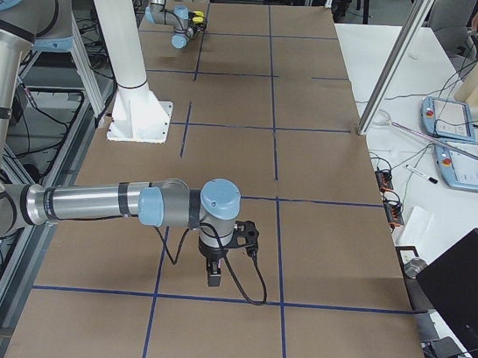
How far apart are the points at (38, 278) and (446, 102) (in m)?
2.057
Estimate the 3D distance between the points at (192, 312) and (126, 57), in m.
0.918
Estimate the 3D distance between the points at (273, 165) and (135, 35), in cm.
70.9
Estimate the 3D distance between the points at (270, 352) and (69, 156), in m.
2.111
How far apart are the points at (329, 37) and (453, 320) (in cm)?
169.6
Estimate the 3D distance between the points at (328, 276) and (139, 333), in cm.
62.2
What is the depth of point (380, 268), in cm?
107.7
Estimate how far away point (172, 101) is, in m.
1.564
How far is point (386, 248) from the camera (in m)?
1.121
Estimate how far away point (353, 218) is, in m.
1.192
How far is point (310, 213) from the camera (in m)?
1.203
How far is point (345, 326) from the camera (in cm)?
97.1
